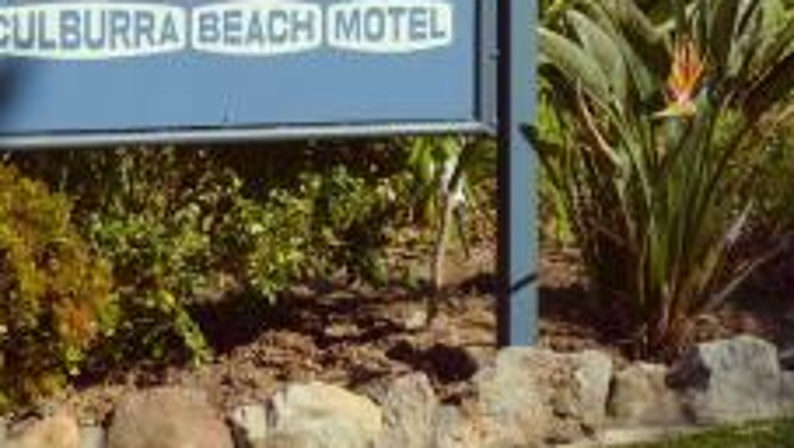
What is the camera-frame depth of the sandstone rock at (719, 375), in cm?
739.8
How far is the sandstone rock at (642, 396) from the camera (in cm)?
735.4
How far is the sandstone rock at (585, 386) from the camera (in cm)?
727.0
